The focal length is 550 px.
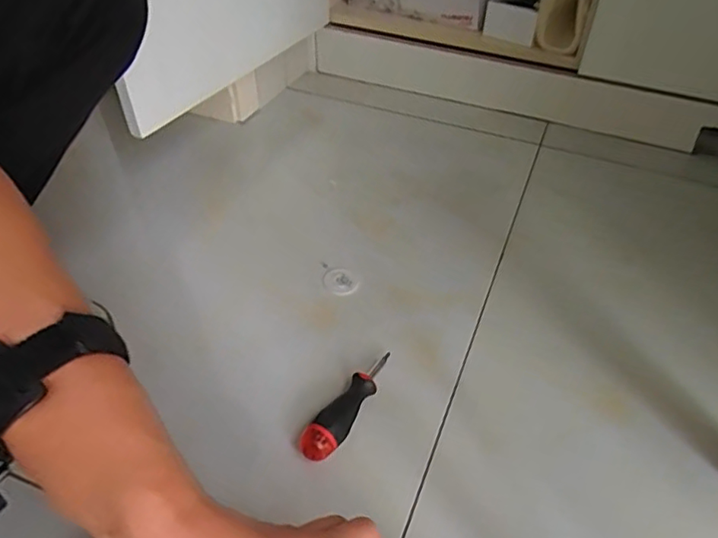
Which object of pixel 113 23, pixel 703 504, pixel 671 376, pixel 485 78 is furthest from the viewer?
pixel 485 78

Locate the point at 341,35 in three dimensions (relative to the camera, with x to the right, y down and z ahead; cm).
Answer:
(-3.6, -49.5, 116.7)

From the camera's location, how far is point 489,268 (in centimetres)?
75.9

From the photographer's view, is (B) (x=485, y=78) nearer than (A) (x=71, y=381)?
No

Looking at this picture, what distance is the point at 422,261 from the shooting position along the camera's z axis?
0.79 meters

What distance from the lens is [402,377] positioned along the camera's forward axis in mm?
617

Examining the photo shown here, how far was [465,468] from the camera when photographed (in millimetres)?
537

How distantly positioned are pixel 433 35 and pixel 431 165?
33.5 cm

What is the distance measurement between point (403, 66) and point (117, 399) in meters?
1.02

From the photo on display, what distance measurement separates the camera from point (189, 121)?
105.4 centimetres

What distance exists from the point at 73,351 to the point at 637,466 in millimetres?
532

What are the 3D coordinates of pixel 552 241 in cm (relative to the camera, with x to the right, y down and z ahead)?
(29.0, -4.2, 80.7)

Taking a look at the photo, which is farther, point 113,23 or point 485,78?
point 485,78

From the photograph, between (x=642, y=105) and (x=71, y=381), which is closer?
(x=71, y=381)

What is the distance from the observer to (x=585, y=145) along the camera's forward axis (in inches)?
39.55

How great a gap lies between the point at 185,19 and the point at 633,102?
0.81 metres

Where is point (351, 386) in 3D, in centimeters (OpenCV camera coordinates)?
(-0.8, 12.5, 58.8)

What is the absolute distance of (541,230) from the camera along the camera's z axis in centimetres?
82.6

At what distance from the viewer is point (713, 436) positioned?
0.57 metres

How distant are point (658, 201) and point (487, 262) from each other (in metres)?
0.35

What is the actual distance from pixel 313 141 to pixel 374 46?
26.8cm

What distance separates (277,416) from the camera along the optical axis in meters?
0.58

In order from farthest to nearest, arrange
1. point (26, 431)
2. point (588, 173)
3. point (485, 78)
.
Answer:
point (485, 78), point (588, 173), point (26, 431)
